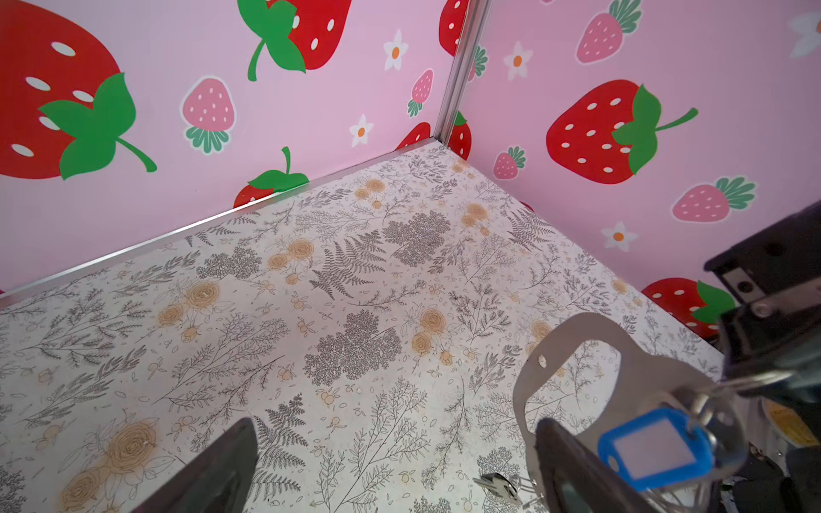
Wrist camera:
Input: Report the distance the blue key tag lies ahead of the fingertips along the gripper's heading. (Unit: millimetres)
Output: 10 millimeters
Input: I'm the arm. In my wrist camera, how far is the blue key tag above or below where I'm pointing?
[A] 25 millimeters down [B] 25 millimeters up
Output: [A]
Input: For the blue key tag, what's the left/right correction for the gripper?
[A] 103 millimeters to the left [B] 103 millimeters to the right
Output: [B]
